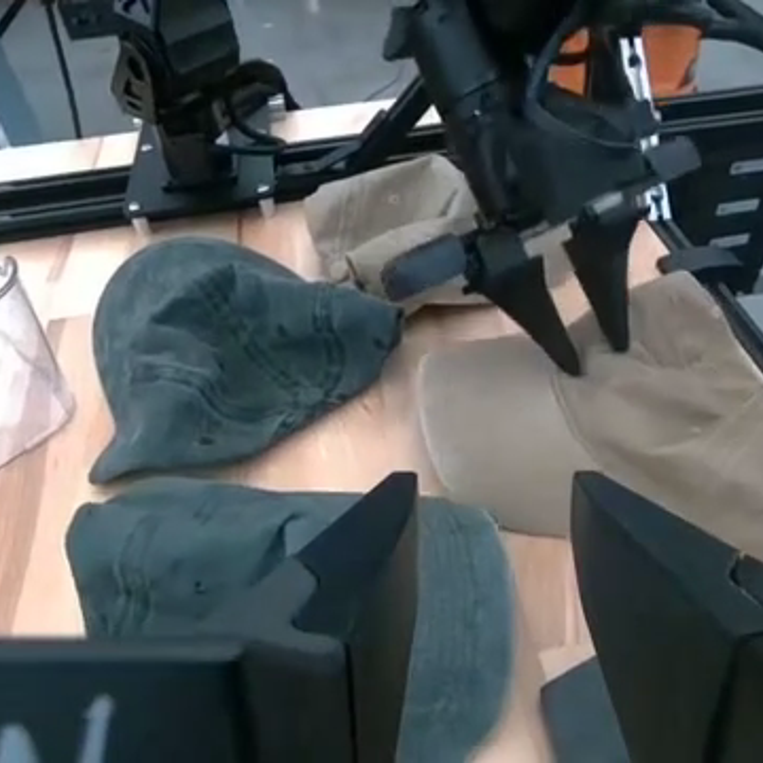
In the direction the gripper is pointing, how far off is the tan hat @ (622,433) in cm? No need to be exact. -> 23cm
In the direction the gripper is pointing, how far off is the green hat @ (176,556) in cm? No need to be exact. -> 16cm
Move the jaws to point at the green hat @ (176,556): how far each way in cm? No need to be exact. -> left: 12cm; down: 12cm
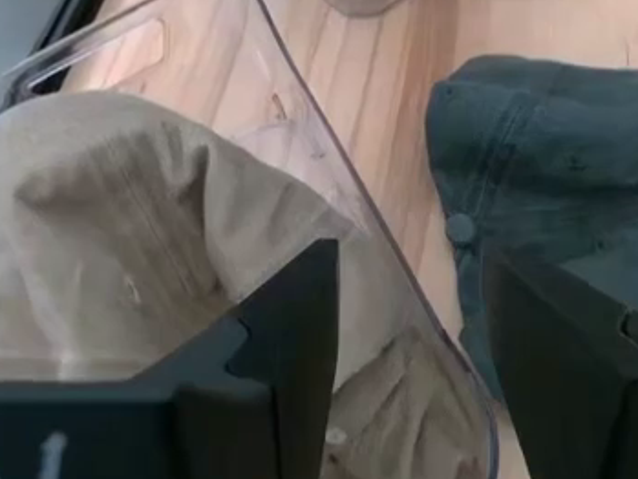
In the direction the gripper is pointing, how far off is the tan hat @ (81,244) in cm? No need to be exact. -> 6cm
